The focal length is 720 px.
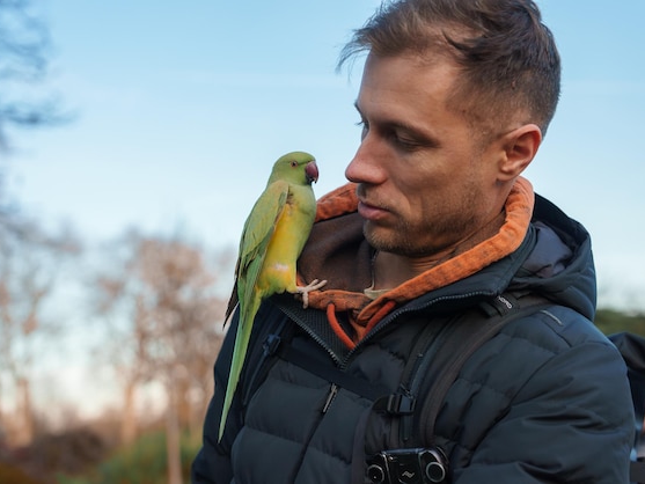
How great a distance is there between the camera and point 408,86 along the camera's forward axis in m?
1.69

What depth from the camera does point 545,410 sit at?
1.50m

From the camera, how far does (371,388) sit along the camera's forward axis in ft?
5.65

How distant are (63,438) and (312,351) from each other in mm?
22033

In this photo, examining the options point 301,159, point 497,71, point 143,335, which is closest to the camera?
point 497,71

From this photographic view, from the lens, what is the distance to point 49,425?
23.5m

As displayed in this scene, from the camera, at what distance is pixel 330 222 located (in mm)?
2371

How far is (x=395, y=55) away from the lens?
174 cm

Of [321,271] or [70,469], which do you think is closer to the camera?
[321,271]

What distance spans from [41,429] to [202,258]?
31.4 feet

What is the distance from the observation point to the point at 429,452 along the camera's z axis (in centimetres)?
154

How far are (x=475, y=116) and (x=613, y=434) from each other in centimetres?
77

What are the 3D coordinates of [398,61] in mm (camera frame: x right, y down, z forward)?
(183, -432, 1722)

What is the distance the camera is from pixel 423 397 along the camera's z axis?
1623 millimetres

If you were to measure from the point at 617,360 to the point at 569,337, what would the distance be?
136mm

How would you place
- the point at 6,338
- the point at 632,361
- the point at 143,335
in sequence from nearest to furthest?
the point at 632,361, the point at 143,335, the point at 6,338

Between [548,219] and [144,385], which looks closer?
[548,219]

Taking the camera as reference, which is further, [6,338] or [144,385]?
[6,338]

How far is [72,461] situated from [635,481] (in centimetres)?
2082

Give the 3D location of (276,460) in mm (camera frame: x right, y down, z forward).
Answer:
(-117, 554, 1828)

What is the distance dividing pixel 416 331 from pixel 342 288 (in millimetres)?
431

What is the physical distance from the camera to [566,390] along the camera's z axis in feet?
4.95

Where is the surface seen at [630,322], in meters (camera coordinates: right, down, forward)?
(4.88, 1.28, 11.31)
